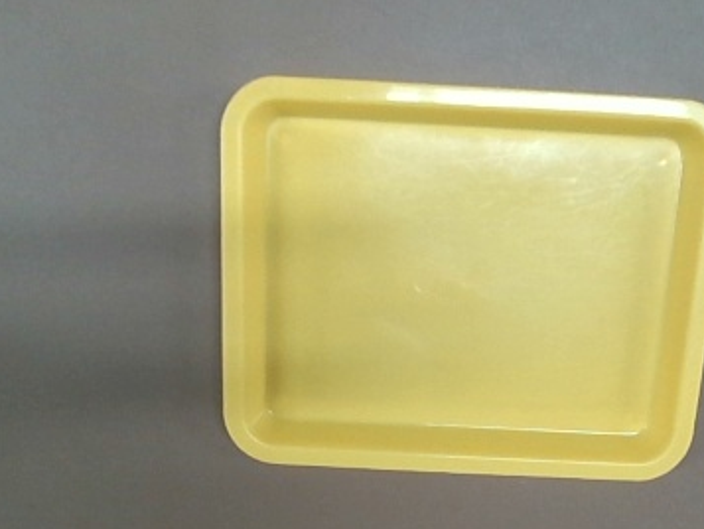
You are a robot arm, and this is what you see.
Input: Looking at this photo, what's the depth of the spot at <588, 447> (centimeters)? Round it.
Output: 54cm, roughly.
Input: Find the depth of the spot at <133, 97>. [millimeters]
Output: 538mm.
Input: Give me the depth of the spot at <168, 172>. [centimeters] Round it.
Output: Somewhere near 54cm.
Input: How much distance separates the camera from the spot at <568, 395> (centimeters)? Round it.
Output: It's roughly 54cm from the lens.
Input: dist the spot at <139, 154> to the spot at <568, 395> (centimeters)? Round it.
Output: My estimate is 35cm.
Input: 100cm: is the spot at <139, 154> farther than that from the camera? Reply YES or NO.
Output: NO
